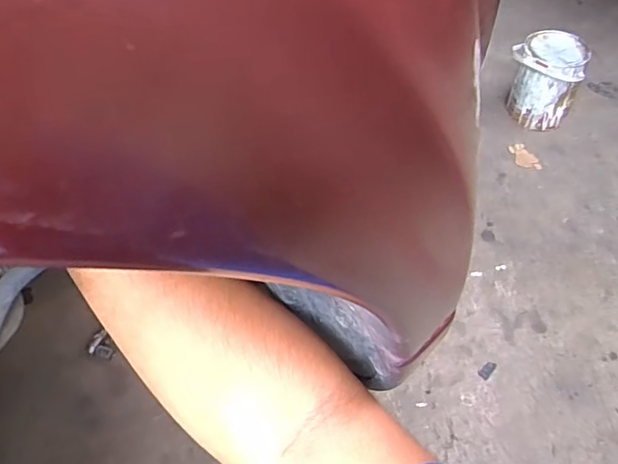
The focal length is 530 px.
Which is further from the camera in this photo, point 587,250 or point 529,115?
point 529,115

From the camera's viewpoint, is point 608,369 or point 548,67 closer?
point 608,369

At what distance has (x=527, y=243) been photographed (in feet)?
3.69

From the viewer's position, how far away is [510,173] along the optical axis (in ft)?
4.04

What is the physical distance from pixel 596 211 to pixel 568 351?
1.195ft

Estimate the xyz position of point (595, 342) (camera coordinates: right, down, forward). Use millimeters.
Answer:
(537, 208, 960)

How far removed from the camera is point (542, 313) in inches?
40.13

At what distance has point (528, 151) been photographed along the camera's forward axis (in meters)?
1.27

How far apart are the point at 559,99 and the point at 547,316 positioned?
570 mm

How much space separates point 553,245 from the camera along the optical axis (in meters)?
1.11

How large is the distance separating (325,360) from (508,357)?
0.75m

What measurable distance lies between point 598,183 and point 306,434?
1.14 m

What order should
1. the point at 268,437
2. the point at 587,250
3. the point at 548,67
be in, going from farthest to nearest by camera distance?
the point at 548,67, the point at 587,250, the point at 268,437

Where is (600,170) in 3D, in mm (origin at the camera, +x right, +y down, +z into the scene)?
(684, -144, 1200)

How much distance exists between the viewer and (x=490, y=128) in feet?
4.35

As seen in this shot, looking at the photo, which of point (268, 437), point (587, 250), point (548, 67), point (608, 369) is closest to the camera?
point (268, 437)

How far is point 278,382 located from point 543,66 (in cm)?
119.2

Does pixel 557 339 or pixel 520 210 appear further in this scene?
pixel 520 210

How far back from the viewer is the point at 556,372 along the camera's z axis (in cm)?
93.5

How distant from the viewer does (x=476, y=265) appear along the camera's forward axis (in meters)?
1.09

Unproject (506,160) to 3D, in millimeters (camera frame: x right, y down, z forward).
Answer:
(483, -176, 1268)

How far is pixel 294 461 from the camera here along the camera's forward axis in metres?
0.30

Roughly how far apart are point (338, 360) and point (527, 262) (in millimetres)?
888
